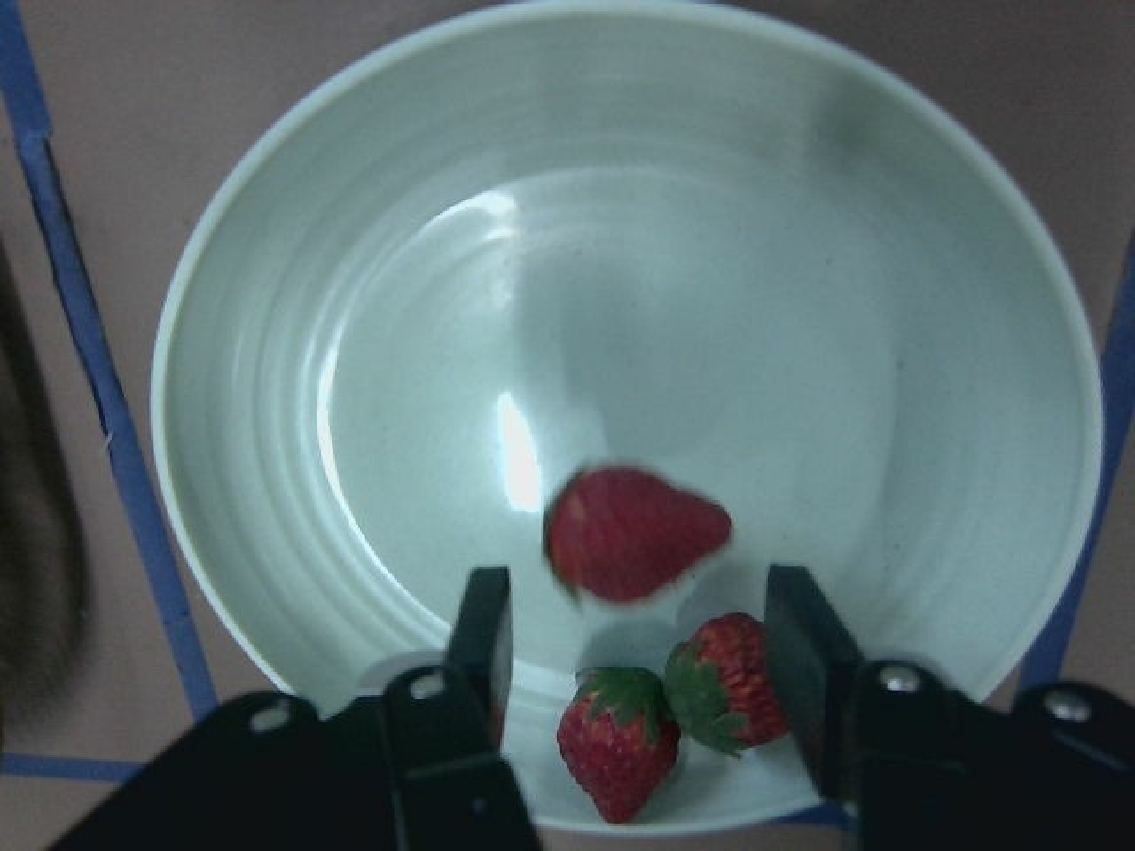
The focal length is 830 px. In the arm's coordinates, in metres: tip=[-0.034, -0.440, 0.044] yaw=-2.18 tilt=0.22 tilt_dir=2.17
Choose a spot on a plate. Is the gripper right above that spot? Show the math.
Plate: pixel (667, 238)
Spot straight below the gripper: (646, 526)
Error right in the picture ≈ 0.003 m
Error up in the picture ≈ 0.064 m
Picture right, in the arm's axes = (cos(yaw), sin(yaw)) = (cos(-2.18), sin(-2.18)) = (-0.572, -0.820)
Picture up, in the arm's axes = (-sin(yaw), cos(yaw)) = (0.820, -0.572)
Move = error right × picture right + error up × picture up = 0.003 × (-0.572, -0.820) + 0.064 × (0.820, -0.572) = (0.051, -0.039) m
Goal = tip + move = (-0.034, -0.440) + (0.051, -0.039) = (0.017, -0.479) m
Distance to move = √(0.051² + (-0.039)²) = 0.064 m
Lined up (within 0.02 m)? 0.064 ≥ 0.02, so no
